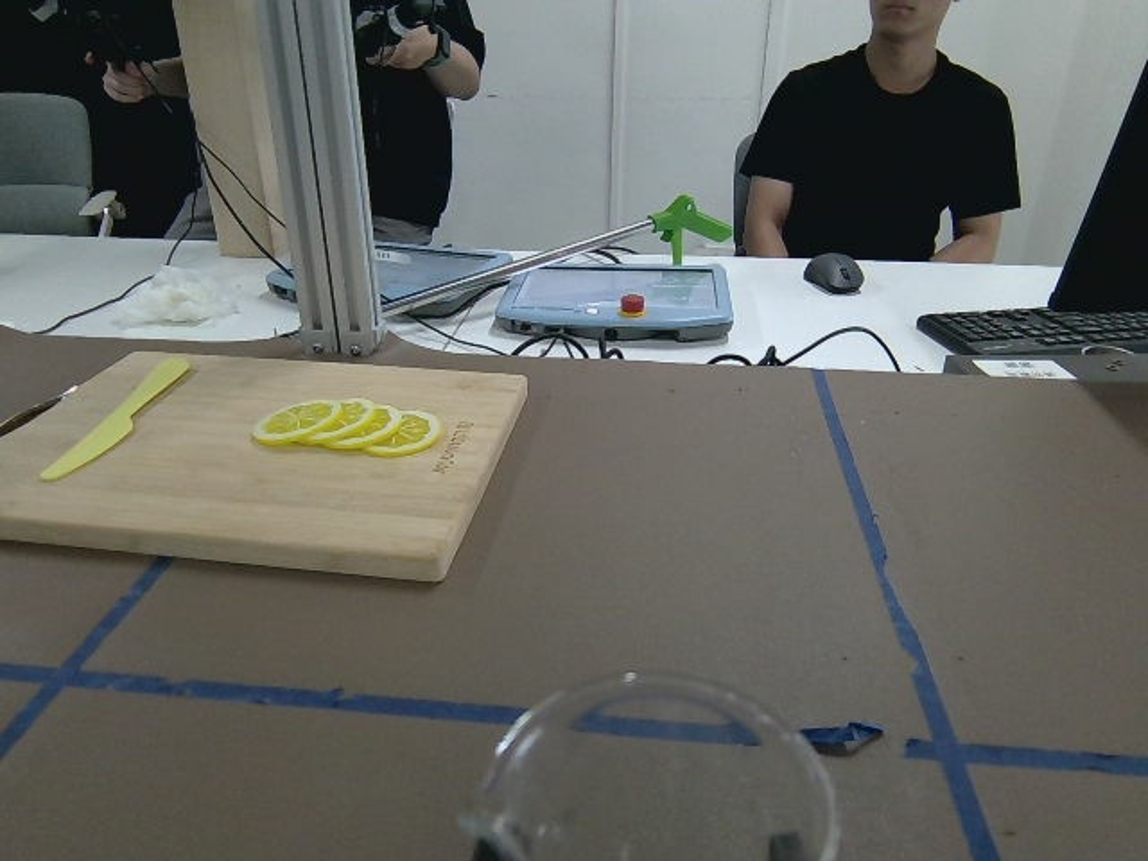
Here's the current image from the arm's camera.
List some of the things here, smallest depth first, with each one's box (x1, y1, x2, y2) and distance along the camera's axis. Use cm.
1. wooden cutting board: [0, 352, 527, 581], 50.2 cm
2. yellow lemon slice: [364, 411, 443, 457], 54.9 cm
3. yellow lemon slice: [251, 400, 343, 445], 55.0 cm
4. yellow lemon slice: [323, 404, 402, 450], 55.2 cm
5. yellow lemon slice: [303, 398, 378, 445], 55.4 cm
6. yellow knife: [39, 357, 190, 481], 55.5 cm
7. black computer keyboard: [917, 309, 1148, 355], 100.0 cm
8. white crumpled tissue: [118, 265, 239, 326], 108.7 cm
9. black computer mouse: [804, 253, 865, 294], 119.6 cm
10. gray office chair: [734, 135, 755, 255], 173.2 cm
11. gray office chair: [0, 93, 117, 235], 232.6 cm

